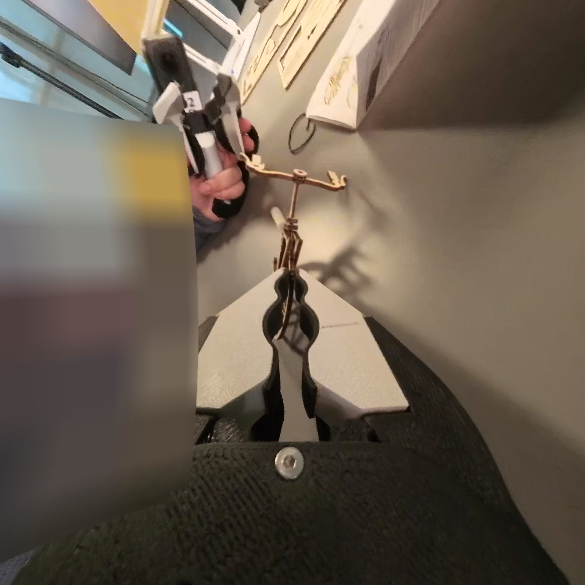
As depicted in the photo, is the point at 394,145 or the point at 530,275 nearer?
the point at 530,275

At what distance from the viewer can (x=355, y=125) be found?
0.608 feet

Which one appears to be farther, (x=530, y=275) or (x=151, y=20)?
(x=151, y=20)

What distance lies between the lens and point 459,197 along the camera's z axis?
4.63 inches

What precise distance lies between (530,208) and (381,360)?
0.285ft

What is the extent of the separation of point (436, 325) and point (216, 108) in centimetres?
27.0

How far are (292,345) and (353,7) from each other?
322mm

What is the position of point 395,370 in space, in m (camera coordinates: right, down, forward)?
(0.031, 0.024, 0.074)

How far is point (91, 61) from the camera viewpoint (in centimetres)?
202.8

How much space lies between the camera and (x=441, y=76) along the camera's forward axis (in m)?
0.142

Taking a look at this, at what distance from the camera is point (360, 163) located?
17.4 cm

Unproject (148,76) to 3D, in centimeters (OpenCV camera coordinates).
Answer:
(-129.8, -195.2, 221.4)

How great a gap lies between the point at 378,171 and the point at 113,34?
1620 millimetres

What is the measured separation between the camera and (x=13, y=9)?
1765 millimetres

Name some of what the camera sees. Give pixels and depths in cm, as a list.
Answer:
- handlebar (296, 174): 14.1 cm

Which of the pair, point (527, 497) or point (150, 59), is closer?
point (527, 497)

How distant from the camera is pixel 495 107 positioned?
0.378 feet

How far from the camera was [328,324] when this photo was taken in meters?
0.092
